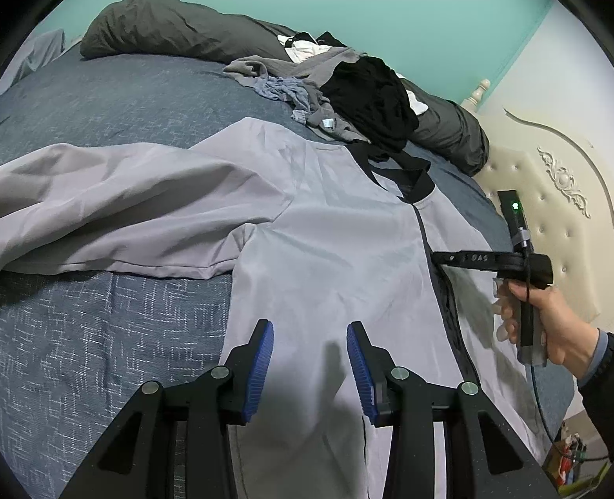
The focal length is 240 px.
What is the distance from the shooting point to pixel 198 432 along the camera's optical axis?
0.047 meters

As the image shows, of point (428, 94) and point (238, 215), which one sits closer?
point (238, 215)

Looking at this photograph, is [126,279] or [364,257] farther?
[364,257]

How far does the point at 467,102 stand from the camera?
0.895 meters

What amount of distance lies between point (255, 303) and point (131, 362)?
0.089m

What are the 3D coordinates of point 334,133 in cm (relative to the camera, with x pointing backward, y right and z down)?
(-44.9, 5.5, -23.5)

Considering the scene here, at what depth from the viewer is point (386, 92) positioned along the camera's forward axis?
1.738 ft

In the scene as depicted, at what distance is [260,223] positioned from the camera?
0.599ft

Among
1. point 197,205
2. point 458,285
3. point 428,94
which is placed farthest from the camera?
point 428,94

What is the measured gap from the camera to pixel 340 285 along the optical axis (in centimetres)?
19.3

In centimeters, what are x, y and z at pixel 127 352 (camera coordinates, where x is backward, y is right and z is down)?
(-10.4, -10.6, 5.9)

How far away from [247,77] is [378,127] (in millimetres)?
338

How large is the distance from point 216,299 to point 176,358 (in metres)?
0.049

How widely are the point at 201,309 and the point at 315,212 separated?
0.126m

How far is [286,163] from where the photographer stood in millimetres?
243

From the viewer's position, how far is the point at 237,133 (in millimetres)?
227

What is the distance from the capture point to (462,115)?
2.512 ft

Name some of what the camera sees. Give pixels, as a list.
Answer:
- blue bedspread (92, 339)
